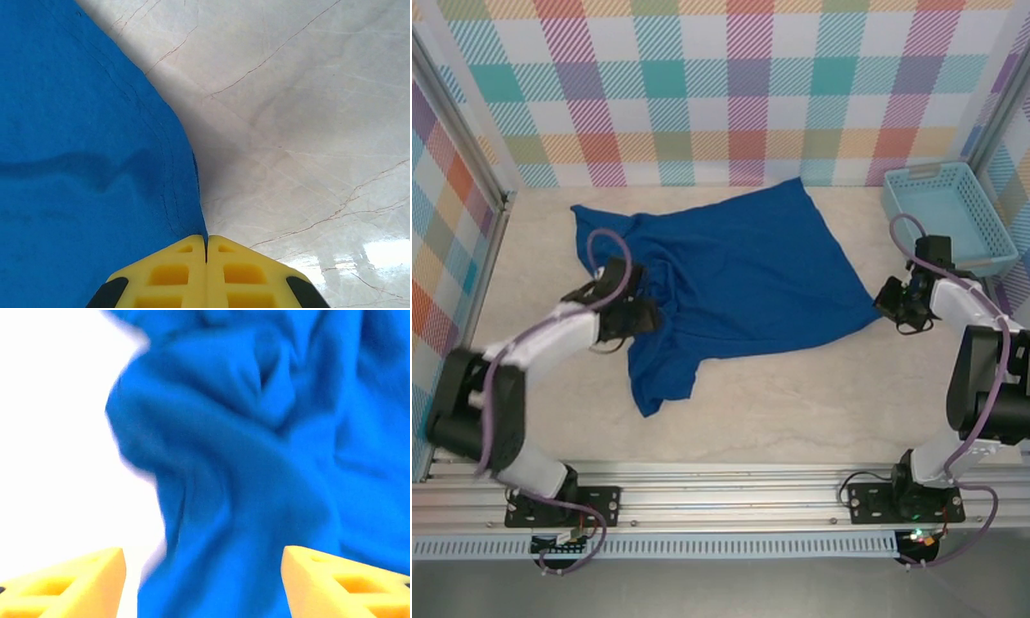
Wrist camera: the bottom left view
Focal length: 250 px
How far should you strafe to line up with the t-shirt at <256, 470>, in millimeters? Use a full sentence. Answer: Taken left-right from the claw, the t-shirt at <256, 470> is located 31 mm right.
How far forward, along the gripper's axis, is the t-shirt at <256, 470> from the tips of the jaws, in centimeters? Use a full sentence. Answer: In the pointing direction, the distance still to close between the jaws and the t-shirt at <256, 470> is 6.1 cm.
